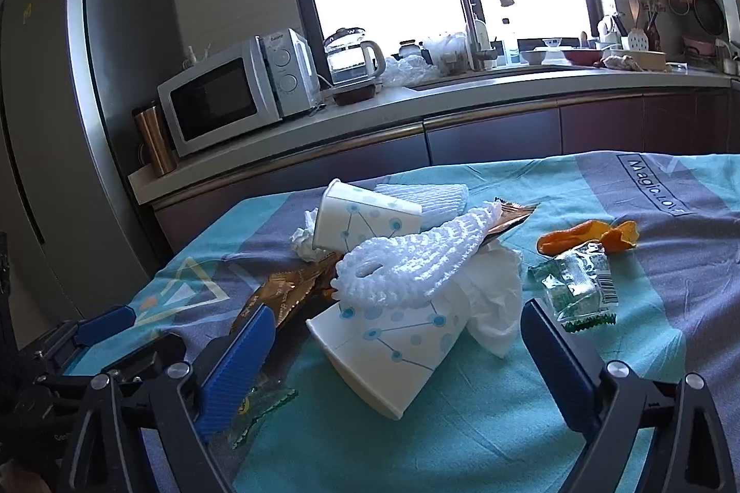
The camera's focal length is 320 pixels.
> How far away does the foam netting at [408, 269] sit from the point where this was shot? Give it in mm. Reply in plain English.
I'd say 170mm.
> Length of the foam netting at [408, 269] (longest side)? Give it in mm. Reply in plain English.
I'd say 88mm.
